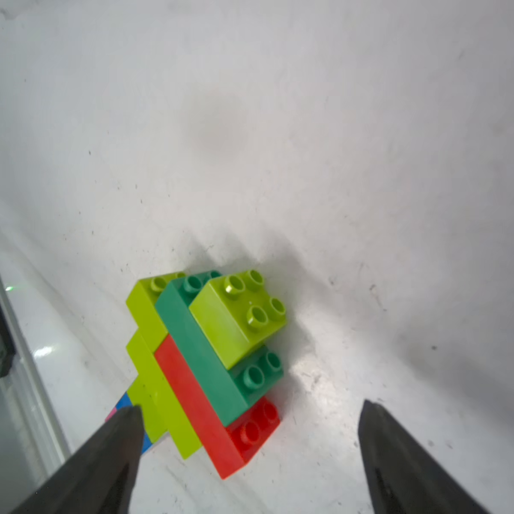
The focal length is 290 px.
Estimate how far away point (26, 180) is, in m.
0.298
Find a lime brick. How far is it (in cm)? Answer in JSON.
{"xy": [158, 388], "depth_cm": 15.0}
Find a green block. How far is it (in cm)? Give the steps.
Pixel: (235, 311)
Endpoints: (212, 278), (261, 345)
Size in the image = √((261 - 212)² + (345 - 278)²) = 83 px
True size ≈ 3.3 cm
Distance from the camera = focal length · true size / size in the image = 290 · 3.3 / 83 = 11.5 cm
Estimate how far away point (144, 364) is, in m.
0.155
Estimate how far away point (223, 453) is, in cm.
12.9
